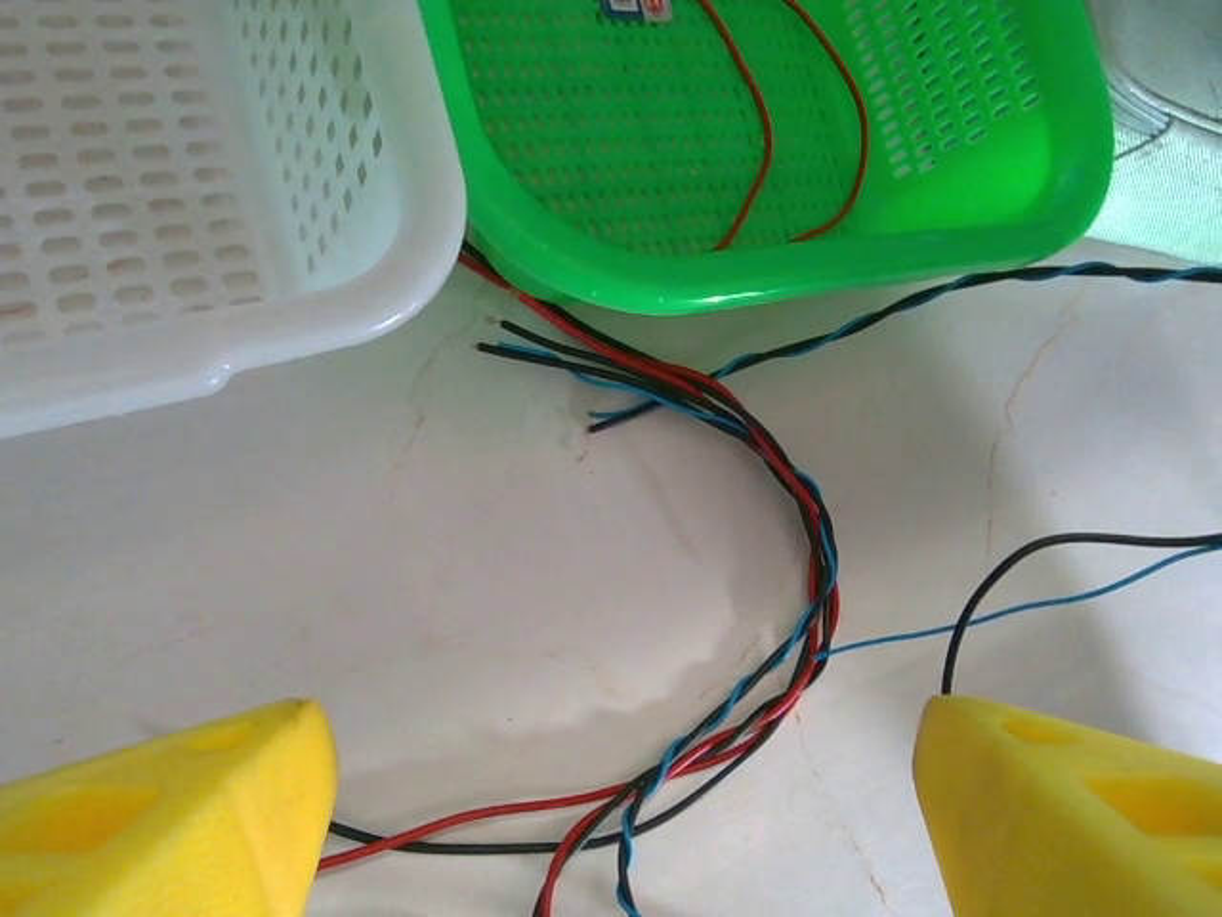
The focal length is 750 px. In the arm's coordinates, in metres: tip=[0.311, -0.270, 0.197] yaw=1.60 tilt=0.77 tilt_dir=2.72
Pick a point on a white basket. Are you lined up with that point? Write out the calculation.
White basket: pixel (231, 180)
Spot straight below the gripper: (424, 673)
Error right in the picture ≈ -0.073 m
Error up in the picture ≈ 0.164 m
Picture right, in the arm's axes = (cos(yaw), sin(yaw)) = (cos(1.60), sin(1.60)) = (-0.029, 1.000)
Picture up, in the arm's axes = (-sin(yaw), cos(yaw)) = (-1.000, -0.029)
Move = error right * picture right + error up * picture up = -0.073 * (-0.029, 1.000) + 0.164 * (-1.000, -0.029) = (-0.162, -0.078) m
New position = tip + move = (0.311, -0.270) + (-0.162, -0.078) = (0.149, -0.348) m
Length of the move = sqrt((-0.162)^2 + (-0.078)^2) = 0.180 m
Lined up (within 0.02 m)? 0.180 >= 0.02, so no
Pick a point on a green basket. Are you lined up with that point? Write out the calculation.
Green basket: pixel (608, 134)
Spot straight below the gripper: (424, 673)
Error right in the picture ≈ 0.064 m
Error up in the picture ≈ 0.216 m
Picture right, in the arm's axes = (cos(yaw), sin(yaw)) = (cos(1.60), sin(1.60)) = (-0.029, 1.000)
Picture up, in the arm's axes = (-sin(yaw), cos(yaw)) = (-1.000, -0.029)
Move = error right * picture right + error up * picture up = 0.064 * (-0.029, 1.000) + 0.216 * (-1.000, -0.029) = (-0.218, 0.058) m
New position = tip + move = (0.311, -0.270) + (-0.218, 0.058) = (0.093, -0.212) m
Length of the move = sqrt((-0.218)^2 + 0.058^2) = 0.226 m
Lined up (within 0.02 m)? 0.226 >= 0.02, so no
